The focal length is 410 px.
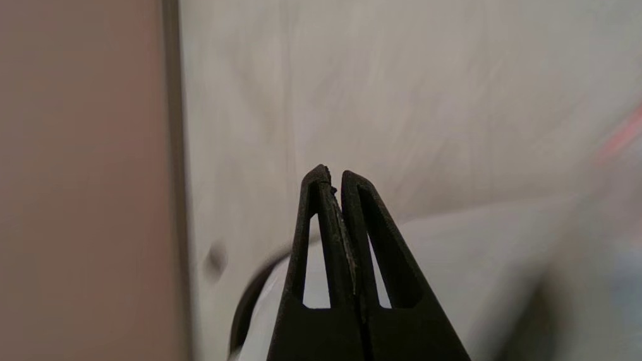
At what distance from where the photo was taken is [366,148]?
1.784 feet

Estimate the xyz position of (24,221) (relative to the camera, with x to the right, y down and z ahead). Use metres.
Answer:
(-0.479, 0.067, 0.633)

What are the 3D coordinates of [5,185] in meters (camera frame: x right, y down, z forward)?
(-0.494, 0.008, 0.613)

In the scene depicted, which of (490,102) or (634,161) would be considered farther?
(490,102)

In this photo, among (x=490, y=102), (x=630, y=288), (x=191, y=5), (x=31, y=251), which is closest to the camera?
(x=630, y=288)

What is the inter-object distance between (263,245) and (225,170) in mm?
161

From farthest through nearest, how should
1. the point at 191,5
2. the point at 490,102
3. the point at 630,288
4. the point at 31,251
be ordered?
the point at 191,5, the point at 31,251, the point at 490,102, the point at 630,288

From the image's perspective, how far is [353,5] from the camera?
1.776 ft

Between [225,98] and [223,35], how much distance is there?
0.107m

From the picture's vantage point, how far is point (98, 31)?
0.714 m

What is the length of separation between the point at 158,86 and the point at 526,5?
64.3cm

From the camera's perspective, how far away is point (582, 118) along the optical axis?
395 mm

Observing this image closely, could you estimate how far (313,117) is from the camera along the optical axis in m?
0.595

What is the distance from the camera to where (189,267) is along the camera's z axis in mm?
840

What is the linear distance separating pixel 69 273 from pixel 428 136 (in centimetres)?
63.2

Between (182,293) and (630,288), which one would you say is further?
(182,293)

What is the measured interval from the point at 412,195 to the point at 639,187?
22.3cm

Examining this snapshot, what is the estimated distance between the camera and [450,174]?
481mm

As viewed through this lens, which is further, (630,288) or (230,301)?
(230,301)

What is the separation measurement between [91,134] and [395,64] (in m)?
0.538

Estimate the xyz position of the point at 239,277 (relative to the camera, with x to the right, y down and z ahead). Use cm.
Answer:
(-15.1, 17.9, 73.6)

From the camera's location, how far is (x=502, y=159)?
44.4 centimetres

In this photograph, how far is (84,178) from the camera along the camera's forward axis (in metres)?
0.699
